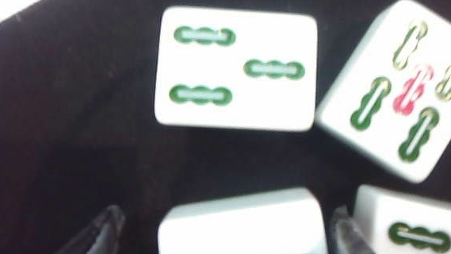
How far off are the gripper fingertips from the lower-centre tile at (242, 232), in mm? Around 6 millimetres to the lower-centre tile at (242, 232).
